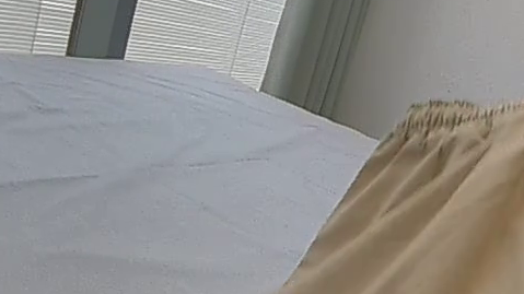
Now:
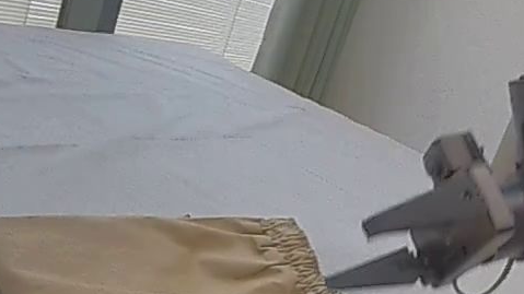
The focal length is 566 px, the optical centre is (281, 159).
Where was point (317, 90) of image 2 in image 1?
[329, 105]
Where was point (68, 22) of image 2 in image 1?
[77, 49]
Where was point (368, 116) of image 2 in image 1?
[380, 129]
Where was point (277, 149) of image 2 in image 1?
[293, 168]
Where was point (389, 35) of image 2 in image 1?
[396, 46]
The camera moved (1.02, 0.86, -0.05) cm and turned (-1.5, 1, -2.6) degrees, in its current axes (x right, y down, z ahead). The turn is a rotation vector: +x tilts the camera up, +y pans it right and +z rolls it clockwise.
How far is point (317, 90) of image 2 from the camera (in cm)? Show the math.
Same point in image 1: (329, 105)
Lens distortion: small
With the camera's turn undone = (329, 105) rotated by (1.5, -1, 2.6) degrees = (322, 92)
Disparity in x = 322 − 317 = 5 px, too small to triangulate
Depth ≈ 228.5 cm
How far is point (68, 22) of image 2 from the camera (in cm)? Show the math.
Same point in image 1: (77, 49)
Lens distortion: too large to triangulate
Depth ≈ 150.1 cm
